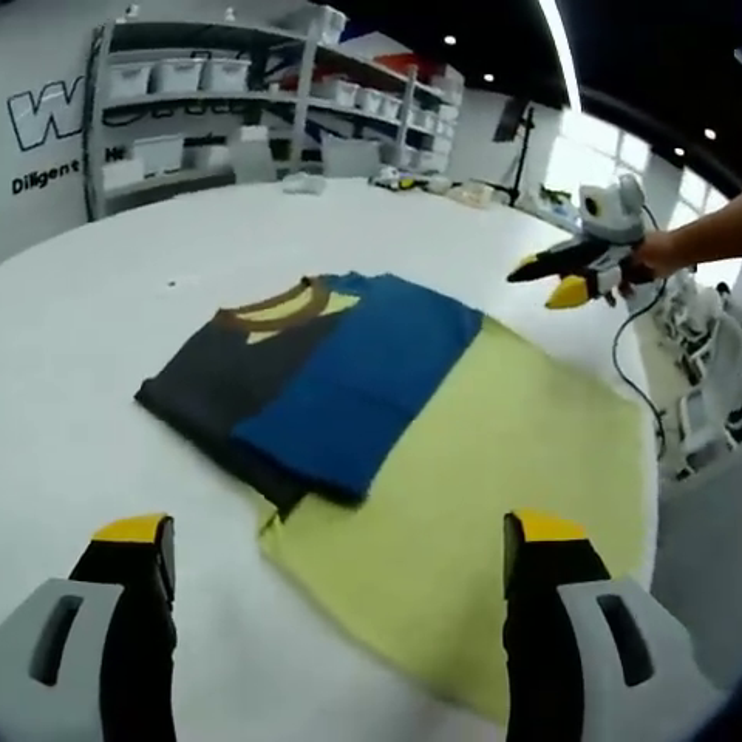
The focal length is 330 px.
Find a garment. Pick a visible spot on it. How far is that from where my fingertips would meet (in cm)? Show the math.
Where the fingertips would meet: at (338, 496), depth ≈ 12.4 cm
Garment: at (343, 410), depth ≈ 23.5 cm
Ahead = object depth - fingertip depth = 23.5 - 12.4 = 11.1 cm
Right of the fingertips ≈ 0.2 cm
Down from the fingertips ≈ -2.1 cm
Distance = √(ahead² + right² + down²) = √(11.1² + 0.2² + (-2.1)²) = 11.3 cm
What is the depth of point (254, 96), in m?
1.545
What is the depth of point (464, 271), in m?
0.512
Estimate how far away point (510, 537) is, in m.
0.092
